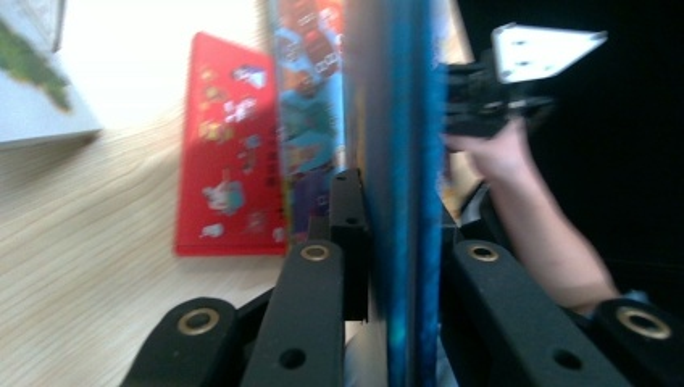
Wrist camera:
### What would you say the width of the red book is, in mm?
Around 80 mm across.

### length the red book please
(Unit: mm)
Best guess, 174 mm.

